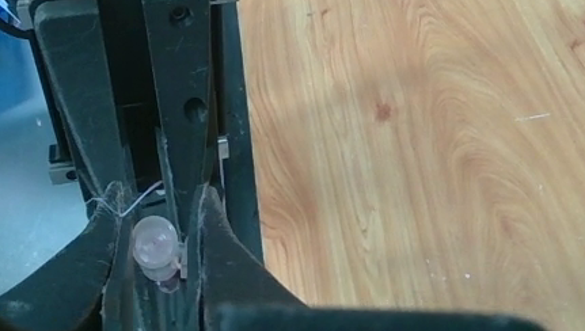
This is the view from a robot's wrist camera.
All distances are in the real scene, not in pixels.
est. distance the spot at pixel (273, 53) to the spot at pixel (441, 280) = 25.9 centimetres.
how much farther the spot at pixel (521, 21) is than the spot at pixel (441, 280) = 6.5 centimetres.
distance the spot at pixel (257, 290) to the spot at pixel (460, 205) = 36.5 centimetres.
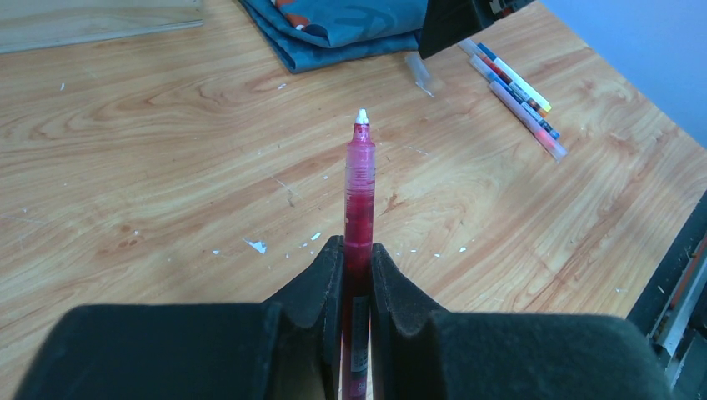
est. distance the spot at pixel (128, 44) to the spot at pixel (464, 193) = 32.1 centimetres.
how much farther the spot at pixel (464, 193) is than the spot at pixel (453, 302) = 5.9 centimetres.
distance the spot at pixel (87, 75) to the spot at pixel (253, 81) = 12.4 centimetres.
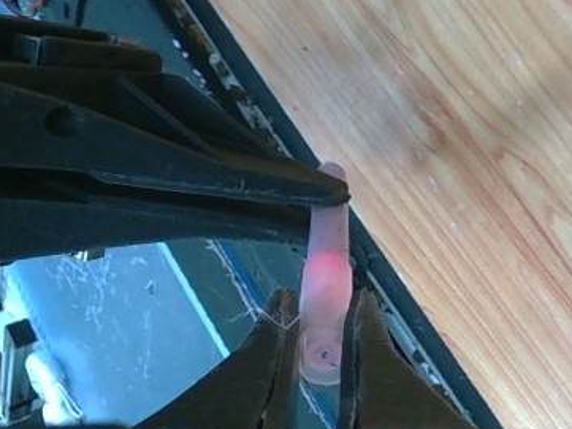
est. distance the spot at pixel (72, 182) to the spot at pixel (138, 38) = 21.0 centimetres.
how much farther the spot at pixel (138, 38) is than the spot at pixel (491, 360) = 14.7 centimetres.
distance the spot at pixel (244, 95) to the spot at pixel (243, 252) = 8.0 centimetres.
